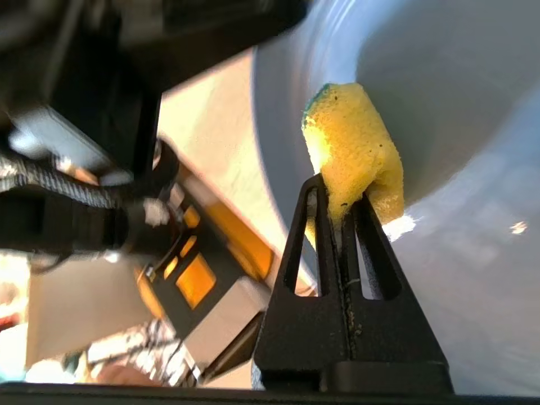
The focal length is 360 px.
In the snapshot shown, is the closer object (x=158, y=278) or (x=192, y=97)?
(x=192, y=97)

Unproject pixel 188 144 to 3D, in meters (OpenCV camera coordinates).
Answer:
(-0.107, -0.078, 0.493)

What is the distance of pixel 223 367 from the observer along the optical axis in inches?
18.41

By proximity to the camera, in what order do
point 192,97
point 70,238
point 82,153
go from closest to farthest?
point 82,153
point 70,238
point 192,97

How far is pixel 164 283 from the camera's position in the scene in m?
0.549

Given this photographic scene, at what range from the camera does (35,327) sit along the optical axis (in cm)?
128.4

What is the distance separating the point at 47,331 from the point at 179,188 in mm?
1178

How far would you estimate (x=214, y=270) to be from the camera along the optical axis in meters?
0.501

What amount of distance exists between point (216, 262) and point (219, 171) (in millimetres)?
130

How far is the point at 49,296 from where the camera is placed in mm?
1468

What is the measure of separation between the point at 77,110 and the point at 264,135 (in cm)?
9.1

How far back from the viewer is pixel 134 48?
0.147m

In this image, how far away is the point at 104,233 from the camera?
44.5 centimetres

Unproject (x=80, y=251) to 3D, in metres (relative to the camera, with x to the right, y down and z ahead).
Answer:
(-0.210, 0.054, 0.419)

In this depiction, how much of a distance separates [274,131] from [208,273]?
13.73 inches

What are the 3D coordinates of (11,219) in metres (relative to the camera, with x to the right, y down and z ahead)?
(-0.245, 0.016, 0.362)

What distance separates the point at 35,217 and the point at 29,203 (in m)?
0.015

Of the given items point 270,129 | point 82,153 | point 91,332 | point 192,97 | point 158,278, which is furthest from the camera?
point 91,332

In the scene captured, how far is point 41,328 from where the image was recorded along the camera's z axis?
1.365 metres

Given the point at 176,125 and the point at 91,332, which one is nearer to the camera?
the point at 176,125

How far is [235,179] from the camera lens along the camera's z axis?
1.423ft

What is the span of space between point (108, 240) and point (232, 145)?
18.9 centimetres

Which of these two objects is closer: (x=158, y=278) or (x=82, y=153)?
(x=82, y=153)
